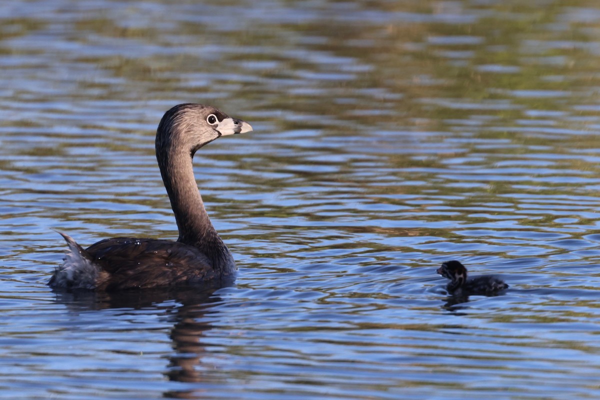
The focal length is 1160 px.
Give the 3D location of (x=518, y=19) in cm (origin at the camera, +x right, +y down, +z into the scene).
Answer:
(516, -427, 2731)

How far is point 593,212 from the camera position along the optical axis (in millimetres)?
13492

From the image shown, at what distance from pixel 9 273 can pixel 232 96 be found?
9404mm

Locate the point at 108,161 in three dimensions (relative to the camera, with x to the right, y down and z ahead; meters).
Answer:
(-2.75, -0.56, 16.59)

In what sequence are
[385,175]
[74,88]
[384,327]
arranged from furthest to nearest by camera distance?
[74,88] > [385,175] > [384,327]

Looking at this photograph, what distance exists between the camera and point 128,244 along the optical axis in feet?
35.0

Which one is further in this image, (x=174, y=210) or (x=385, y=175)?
(x=385, y=175)

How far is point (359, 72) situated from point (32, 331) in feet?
47.4

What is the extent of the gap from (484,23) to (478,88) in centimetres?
622

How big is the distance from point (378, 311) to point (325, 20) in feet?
61.5

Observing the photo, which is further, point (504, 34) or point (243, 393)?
point (504, 34)

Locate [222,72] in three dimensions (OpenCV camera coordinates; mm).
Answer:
(-1504, -2487, 22500)

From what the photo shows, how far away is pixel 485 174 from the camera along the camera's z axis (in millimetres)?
15688

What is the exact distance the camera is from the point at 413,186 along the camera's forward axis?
15.1 m

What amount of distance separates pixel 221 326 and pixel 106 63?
15029 mm

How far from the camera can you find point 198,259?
11156mm

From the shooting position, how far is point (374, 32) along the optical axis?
1043 inches

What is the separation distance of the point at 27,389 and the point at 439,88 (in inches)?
573

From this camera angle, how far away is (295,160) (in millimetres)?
16578

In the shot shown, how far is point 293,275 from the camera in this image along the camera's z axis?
1099cm

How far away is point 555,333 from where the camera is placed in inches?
351

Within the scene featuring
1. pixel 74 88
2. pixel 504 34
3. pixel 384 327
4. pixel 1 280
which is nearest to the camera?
pixel 384 327

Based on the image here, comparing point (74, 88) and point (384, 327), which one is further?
point (74, 88)
